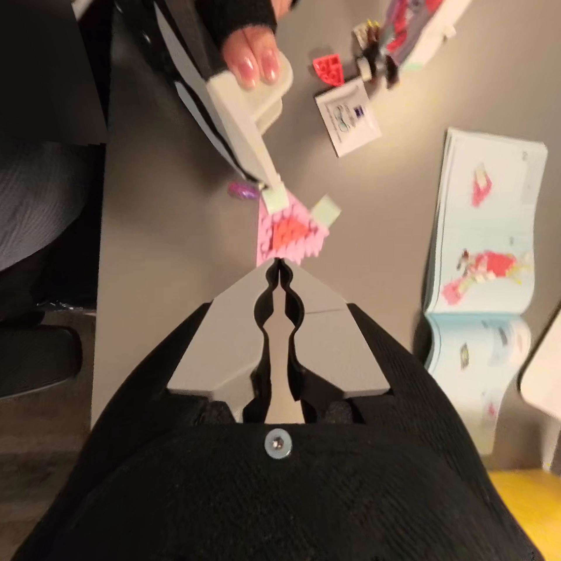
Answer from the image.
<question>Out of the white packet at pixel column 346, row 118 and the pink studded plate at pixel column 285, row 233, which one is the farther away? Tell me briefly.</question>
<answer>The white packet, I'd say.</answer>
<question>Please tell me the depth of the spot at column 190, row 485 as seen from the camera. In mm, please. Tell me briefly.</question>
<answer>The spot at column 190, row 485 sits about 44 mm away.</answer>
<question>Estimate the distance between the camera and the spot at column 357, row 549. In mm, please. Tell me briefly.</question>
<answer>Maybe 38 mm.</answer>
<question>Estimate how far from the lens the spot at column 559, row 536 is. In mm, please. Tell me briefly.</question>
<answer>It's about 225 mm away.</answer>
